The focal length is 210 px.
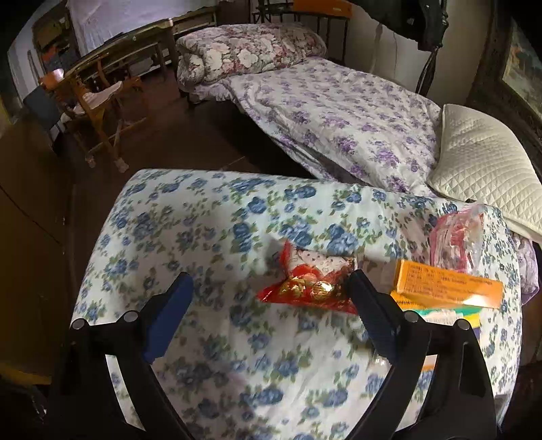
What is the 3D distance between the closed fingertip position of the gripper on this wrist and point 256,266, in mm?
16

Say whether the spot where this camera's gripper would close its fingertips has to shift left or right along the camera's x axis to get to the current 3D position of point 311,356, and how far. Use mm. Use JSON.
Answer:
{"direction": "right", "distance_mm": 26}

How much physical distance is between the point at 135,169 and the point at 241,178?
43.44 inches

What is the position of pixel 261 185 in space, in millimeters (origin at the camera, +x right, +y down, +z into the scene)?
(-8, -27, 179)

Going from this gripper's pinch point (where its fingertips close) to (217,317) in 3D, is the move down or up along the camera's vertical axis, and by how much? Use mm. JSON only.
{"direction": "down", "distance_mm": 32}

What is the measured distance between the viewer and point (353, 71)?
2.723 ft

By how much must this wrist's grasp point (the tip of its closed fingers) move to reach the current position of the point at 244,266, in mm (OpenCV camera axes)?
(-19, 0, 13)

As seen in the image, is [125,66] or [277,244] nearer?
[277,244]

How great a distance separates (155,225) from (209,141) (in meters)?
1.015

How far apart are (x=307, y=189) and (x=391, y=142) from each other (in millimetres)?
412

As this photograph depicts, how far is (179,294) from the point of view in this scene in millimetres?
90

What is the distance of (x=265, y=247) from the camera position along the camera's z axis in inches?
5.92

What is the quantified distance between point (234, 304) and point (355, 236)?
102mm

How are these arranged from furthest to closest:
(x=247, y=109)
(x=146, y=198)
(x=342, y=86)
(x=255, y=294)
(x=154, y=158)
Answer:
(x=154, y=158) → (x=342, y=86) → (x=247, y=109) → (x=146, y=198) → (x=255, y=294)

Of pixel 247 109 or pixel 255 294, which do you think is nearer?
pixel 255 294

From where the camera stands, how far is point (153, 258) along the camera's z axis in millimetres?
148

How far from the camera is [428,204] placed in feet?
0.544

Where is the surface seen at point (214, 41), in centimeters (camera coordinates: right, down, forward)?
(-26.7, -82.6, 69.6)

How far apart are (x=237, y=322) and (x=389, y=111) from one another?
2.746 feet

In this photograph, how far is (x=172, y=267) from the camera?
0.144m

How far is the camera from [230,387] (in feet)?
0.321

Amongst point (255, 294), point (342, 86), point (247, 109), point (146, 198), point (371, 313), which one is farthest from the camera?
point (342, 86)

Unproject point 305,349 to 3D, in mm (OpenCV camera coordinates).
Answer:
(21, 83, 111)

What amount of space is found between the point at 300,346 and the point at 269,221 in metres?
0.093

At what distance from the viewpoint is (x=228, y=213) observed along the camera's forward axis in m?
0.166

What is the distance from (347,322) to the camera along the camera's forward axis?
0.389 ft

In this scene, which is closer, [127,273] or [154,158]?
[127,273]
